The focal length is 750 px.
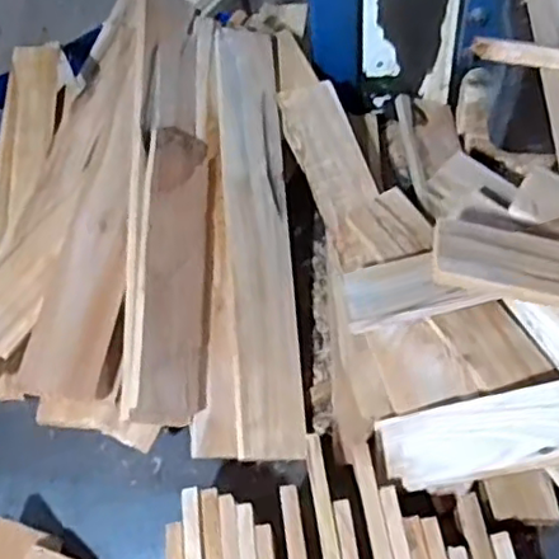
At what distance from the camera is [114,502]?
71.7 centimetres

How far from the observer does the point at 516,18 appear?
2.148ft

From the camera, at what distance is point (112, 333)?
2.267 feet

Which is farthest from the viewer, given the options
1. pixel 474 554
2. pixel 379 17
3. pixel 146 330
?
pixel 379 17

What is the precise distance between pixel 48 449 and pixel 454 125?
0.580m

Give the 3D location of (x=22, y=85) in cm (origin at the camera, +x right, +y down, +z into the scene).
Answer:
(-33.3, -25.1, 95.3)

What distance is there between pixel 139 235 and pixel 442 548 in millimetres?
379

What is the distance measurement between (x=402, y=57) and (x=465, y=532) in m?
0.518

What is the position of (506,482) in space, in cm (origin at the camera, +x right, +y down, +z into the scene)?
(20.0, 17.8, 66.7)

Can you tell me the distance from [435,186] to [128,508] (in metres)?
0.445

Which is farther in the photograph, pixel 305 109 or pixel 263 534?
pixel 305 109

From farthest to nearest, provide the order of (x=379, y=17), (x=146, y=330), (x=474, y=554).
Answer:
(x=379, y=17)
(x=146, y=330)
(x=474, y=554)

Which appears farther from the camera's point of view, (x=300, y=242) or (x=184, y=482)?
(x=300, y=242)

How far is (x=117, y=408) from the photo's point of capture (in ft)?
2.214

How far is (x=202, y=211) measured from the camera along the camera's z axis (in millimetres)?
760

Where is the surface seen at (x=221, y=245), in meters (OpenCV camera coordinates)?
(-0.059, -0.035, 0.757)

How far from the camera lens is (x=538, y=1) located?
64.6cm

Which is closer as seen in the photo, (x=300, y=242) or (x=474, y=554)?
(x=474, y=554)

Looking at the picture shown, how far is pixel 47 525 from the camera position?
0.710 meters

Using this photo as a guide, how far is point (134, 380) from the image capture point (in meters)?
0.663

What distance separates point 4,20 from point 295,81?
5.107 feet

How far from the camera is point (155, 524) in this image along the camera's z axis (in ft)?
2.298

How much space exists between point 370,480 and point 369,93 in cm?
47.4
